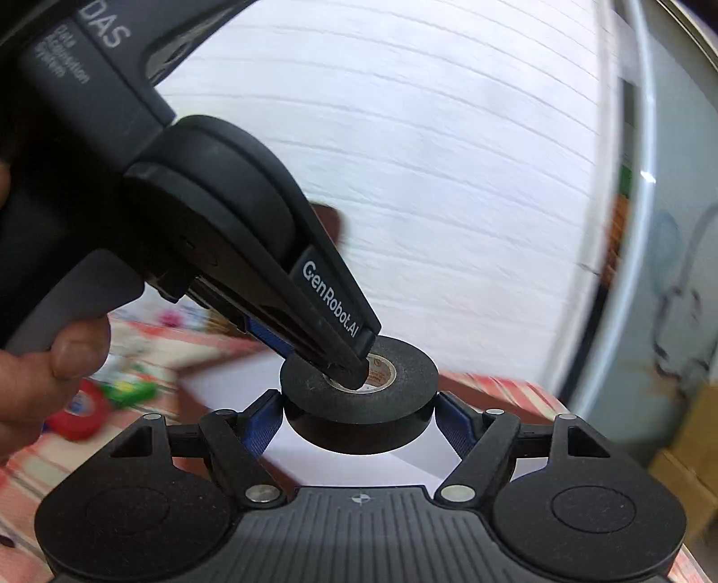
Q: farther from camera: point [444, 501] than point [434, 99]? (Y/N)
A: N
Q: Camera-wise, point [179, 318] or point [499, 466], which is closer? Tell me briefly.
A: Looks like point [499, 466].
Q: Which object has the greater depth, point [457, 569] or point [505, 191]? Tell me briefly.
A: Point [505, 191], by depth.
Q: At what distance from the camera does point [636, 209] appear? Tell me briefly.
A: Somewhere near 0.559 m.
